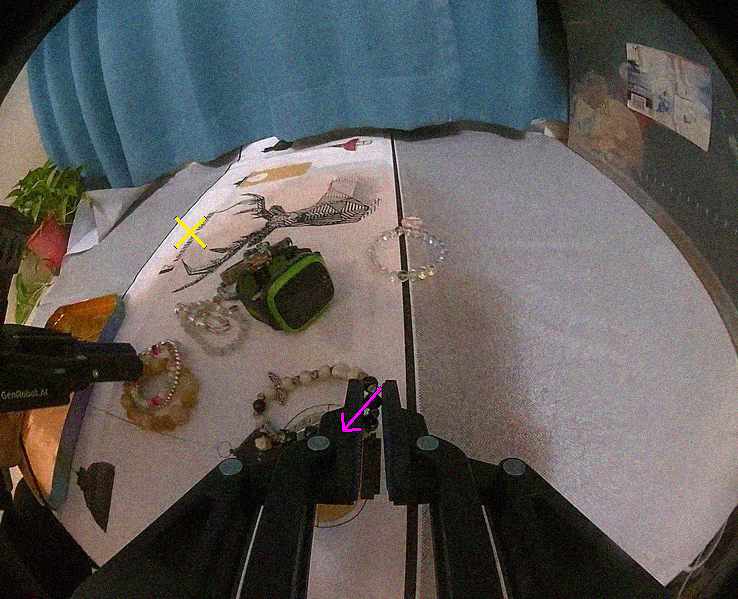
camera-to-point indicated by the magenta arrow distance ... 8.4 centimeters
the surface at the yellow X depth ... 30.6 centimeters
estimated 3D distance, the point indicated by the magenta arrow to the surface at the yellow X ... 34.6 centimeters
